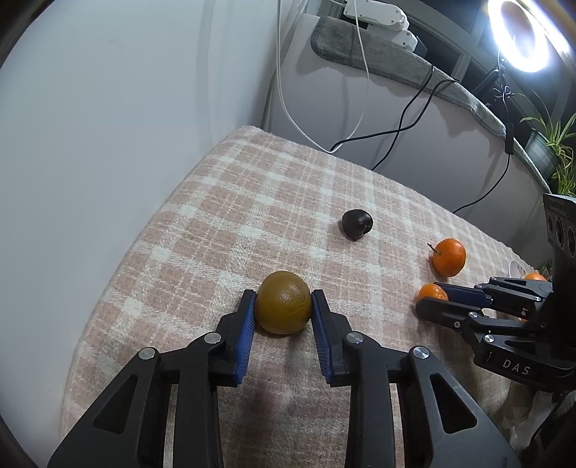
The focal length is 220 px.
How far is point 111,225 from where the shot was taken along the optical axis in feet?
0.31

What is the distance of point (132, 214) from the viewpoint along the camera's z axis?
0.12 metres

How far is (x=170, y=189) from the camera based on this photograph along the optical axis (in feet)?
0.51

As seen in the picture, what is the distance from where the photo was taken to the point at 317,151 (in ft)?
0.83

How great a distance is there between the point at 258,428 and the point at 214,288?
0.271 feet

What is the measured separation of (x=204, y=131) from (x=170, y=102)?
0.227 feet

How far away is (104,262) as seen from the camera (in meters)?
0.10

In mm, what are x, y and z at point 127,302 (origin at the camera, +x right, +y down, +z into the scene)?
(-90, 37, 101)

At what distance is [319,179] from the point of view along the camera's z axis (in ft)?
0.71

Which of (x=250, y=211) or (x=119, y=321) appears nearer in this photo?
(x=119, y=321)

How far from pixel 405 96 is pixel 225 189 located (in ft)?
1.19

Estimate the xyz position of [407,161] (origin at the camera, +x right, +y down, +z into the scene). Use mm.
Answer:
(257, -161, 385)

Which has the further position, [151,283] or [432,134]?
[432,134]

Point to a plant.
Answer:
(554, 143)

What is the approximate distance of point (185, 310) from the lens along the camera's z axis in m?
0.11

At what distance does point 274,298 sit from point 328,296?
0.05 metres

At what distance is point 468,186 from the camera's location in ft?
1.22

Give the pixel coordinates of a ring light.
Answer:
(521,32)

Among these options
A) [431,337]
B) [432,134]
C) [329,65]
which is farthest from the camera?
[432,134]

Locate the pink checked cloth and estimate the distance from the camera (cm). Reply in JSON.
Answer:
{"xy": [251, 201], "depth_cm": 17.5}

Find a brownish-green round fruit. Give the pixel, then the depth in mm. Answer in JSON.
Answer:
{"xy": [284, 301], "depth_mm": 103}
